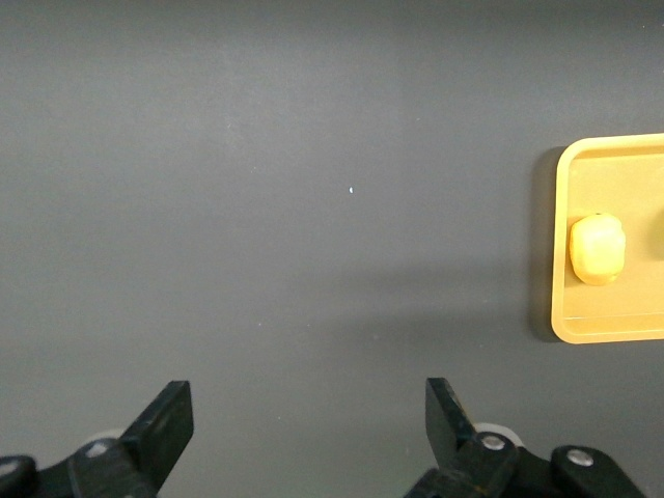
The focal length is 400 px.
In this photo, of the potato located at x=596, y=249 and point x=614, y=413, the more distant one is point x=614, y=413.
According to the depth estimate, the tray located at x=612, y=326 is 53.5 cm from the camera.
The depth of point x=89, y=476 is 9.3 cm.
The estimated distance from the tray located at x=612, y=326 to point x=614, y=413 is 13.3 cm.
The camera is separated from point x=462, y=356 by 55.0 cm.
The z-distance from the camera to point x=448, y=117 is 50.3 cm.
